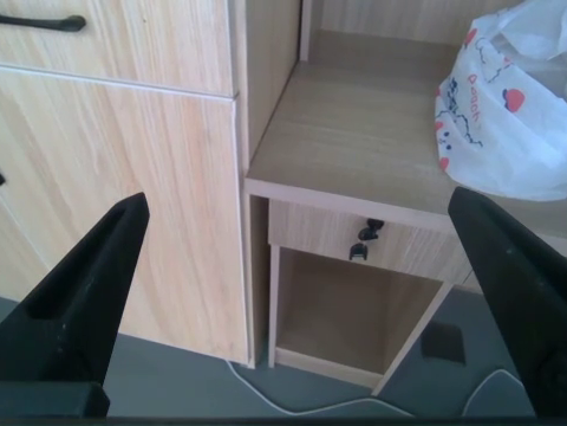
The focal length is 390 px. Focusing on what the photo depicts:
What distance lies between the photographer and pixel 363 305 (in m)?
1.064

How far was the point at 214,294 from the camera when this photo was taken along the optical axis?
77.0 centimetres

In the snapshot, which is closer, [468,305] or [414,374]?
[414,374]

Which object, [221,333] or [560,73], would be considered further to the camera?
[221,333]

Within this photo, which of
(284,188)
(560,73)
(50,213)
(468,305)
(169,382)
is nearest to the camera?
(284,188)

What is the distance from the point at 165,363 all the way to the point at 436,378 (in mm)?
759

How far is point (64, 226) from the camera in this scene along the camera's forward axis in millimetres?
730

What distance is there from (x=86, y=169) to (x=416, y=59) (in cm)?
61.2

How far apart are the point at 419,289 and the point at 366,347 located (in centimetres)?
30.7

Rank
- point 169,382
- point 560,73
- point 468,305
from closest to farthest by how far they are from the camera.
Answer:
point 560,73 → point 169,382 → point 468,305

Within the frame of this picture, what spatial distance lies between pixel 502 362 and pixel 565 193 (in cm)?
81.1

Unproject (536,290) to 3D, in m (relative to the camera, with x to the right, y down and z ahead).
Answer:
(0.057, 0.018, 0.090)

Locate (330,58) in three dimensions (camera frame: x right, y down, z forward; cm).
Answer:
(8.8, -28.6, 73.5)

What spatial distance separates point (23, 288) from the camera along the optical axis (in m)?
1.052

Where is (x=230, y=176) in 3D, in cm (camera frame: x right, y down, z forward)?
(-7.0, -4.7, 52.0)

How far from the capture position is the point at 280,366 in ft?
3.560

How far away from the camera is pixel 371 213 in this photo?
0.506 m

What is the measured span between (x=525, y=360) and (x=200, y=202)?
1.690 feet

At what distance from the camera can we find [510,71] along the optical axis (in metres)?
0.470

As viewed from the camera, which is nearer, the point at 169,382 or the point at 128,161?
the point at 128,161

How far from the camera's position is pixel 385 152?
1.840 feet

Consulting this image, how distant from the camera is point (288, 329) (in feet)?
3.327

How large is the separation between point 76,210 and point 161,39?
0.406m
